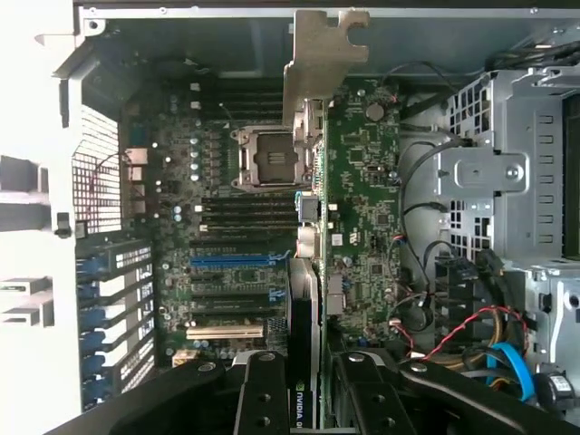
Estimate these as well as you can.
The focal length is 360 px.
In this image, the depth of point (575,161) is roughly 0.33 m.
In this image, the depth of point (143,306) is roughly 0.38 m.
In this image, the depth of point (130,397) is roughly 0.08 m.
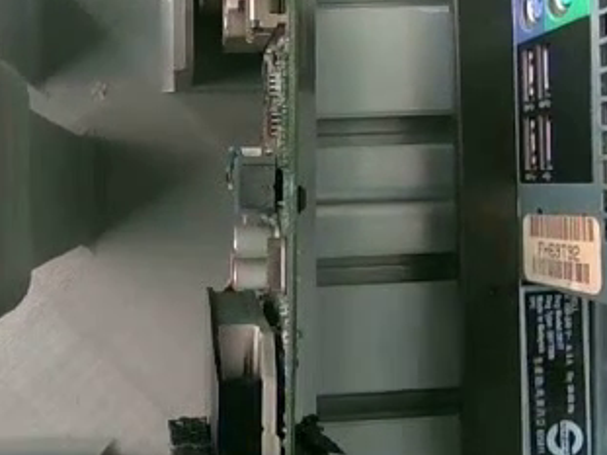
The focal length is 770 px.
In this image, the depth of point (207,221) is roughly 0.22 m.
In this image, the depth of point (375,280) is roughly 0.23 m.
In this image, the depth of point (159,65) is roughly 0.21 m.
